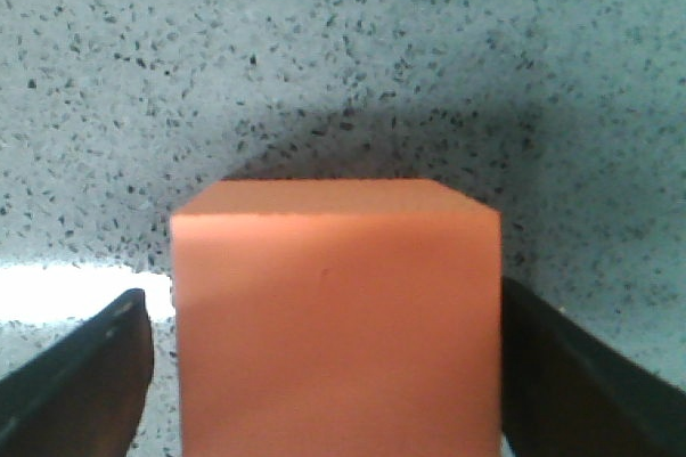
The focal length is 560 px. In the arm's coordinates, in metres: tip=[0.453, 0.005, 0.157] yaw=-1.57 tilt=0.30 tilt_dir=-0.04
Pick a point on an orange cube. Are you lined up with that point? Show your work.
Orange cube: at (337, 302)
Where the gripper would land: (332, 326)
Error right in the image ≈ 0.001 m
Error up in the image ≈ 0.010 m
Image right, in the arm's axes = (cos(yaw), sin(yaw)) = (cos(-1.57), sin(-1.57)) = (0.001, -1.000)
Image up, in the arm's axes = (-sin(yaw), cos(yaw)) = (1.000, 0.001)
Move = error right × image right + error up × image up = 0.001 × (0.001, -1.000) + 0.010 × (1.000, 0.001) = (0.010, -0.001) m
New position = tip + move = (0.453, 0.005) + (0.010, -0.001) = (0.463, 0.004) m
Length of the move = √(0.010² + (-0.001)²) = 0.010 m
Lined up (within 0.02 m)? 0.010 < 0.02, so yes
